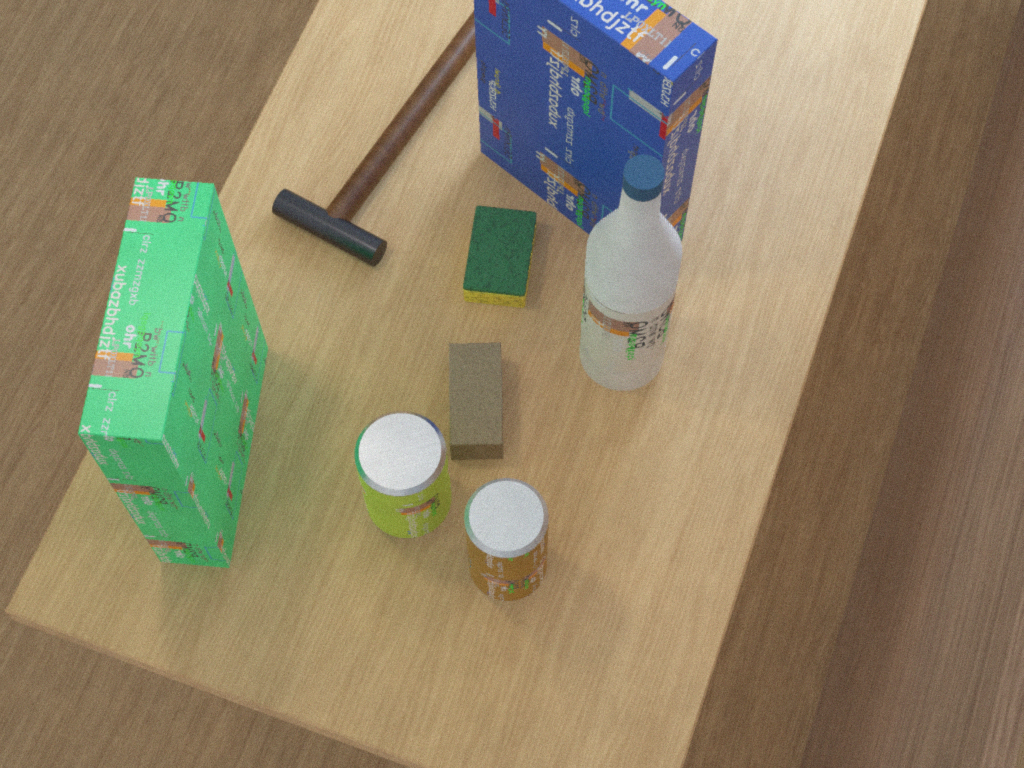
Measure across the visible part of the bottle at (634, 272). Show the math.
True span ≈ 7.4 cm
Opposite edges: (585, 264), (677, 280)
Apparent span = √((677 − 585)² + (280 − 264)²) = 93 px
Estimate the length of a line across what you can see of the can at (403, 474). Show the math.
True span ≈ 7.1 cm
Opposite edges: (360, 480), (448, 468)
Apparent span = √((448 − 360)² + (480 − 468)²) = 89 px
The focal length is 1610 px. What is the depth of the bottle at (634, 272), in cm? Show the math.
Depth = focal length × true span ÷ apparent span = 1610 × 7.4 ÷ 93 = 128.1 cm
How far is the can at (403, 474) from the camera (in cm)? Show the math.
Depth = focal length × true span ÷ apparent span = 1610 × 7.1 ÷ 89 = 128.4 cm
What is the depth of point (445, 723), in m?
1.306
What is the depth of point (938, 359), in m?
2.063
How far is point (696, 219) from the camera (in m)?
1.503
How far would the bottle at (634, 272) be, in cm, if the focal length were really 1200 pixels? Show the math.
Depth = focal length × true span ÷ apparent span = 1200 × 7.4 ÷ 93 = 95.5 cm
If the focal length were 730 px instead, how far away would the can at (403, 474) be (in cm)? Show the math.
Depth = focal length × true span ÷ apparent span = 730 × 7.1 ÷ 89 = 58.2 cm
